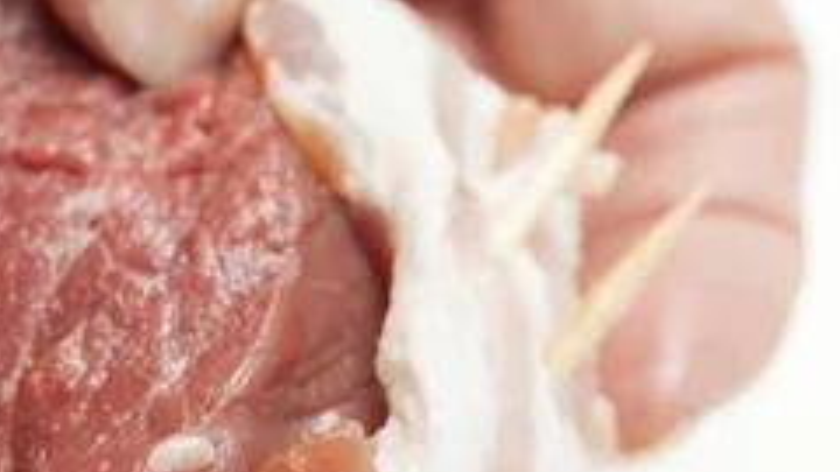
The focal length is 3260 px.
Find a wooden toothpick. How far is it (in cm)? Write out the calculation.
Pixel: (572, 148)
Endpoints: (502, 246), (649, 47)
Size in the image = sqrt((649 - 502)**2 + (246 - 47)**2) = 247 px
True size ~ 1.5 cm
Depth = focal length * true size / size in the image = 3260 * 1.5 / 247 = 19.8 cm
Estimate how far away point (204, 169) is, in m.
0.189
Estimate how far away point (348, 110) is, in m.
0.189
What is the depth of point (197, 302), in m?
0.183
